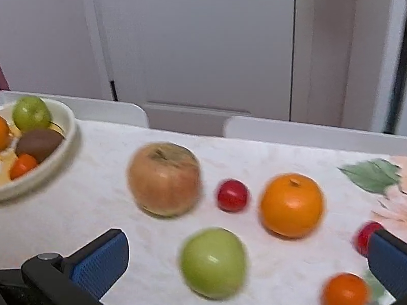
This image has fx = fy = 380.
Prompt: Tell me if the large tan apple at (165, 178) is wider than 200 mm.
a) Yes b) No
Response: b)

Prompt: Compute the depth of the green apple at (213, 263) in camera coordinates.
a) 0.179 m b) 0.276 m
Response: b)

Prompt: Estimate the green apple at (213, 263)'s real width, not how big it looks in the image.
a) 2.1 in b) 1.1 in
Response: a)

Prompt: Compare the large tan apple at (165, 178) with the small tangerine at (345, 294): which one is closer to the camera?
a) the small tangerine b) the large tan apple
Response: a)

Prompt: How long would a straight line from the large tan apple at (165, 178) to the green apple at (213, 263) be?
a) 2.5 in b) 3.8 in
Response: b)

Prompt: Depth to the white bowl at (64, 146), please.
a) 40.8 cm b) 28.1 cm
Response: a)

